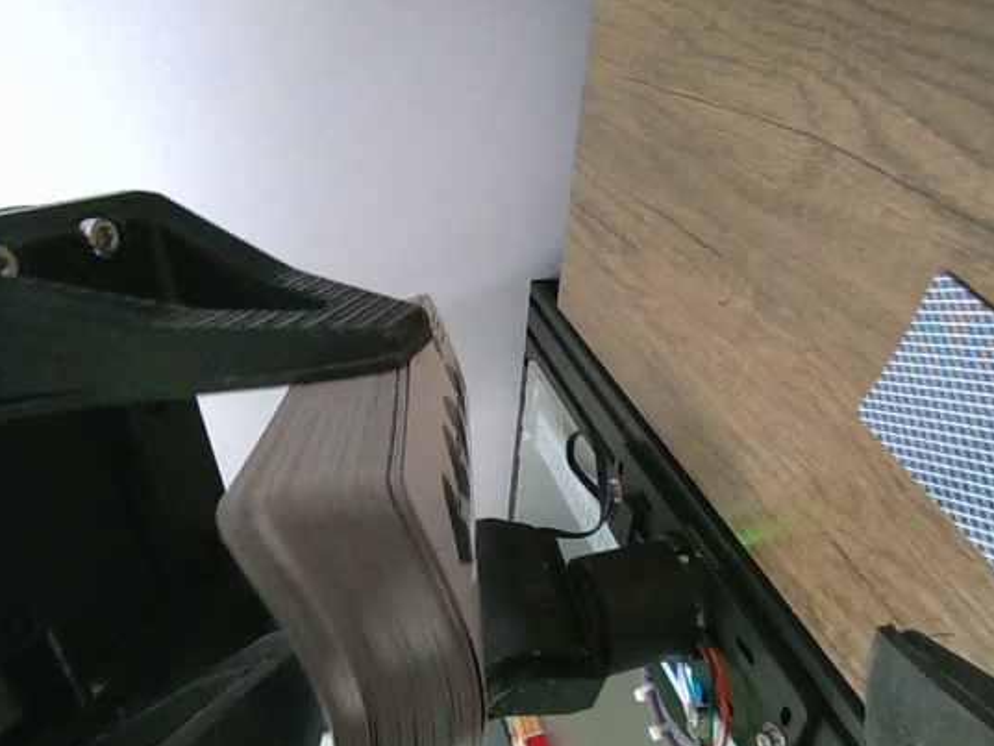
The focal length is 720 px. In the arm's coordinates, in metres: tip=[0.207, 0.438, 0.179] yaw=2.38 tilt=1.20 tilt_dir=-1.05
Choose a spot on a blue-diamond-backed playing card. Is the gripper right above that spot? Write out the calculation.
Blue-diamond-backed playing card: pixel (965, 387)
Where the gripper would land: right of the picture
Offset right in the picture ≈ -0.083 m
Offset up in the picture ≈ 0.019 m
Picture right, in the arm's axes = (cos(yaw), sin(yaw)) = (cos(2.38), sin(2.38)) = (-0.724, 0.690)
Picture up, in the arm's axes = (-sin(yaw), cos(yaw)) = (-0.690, -0.724)
Move = offset right × picture right + offset up × picture up = -0.083 × (-0.724, 0.690) + 0.019 × (-0.690, -0.724) = (0.047, -0.071) m
New position = tip + move = (0.207, 0.438) + (0.047, -0.071) = (0.254, 0.367) m
Distance to move = √(0.047² + (-0.071)²) = 0.085 m
Lined up (within 0.02 m)? 0.085 ≥ 0.02, so no
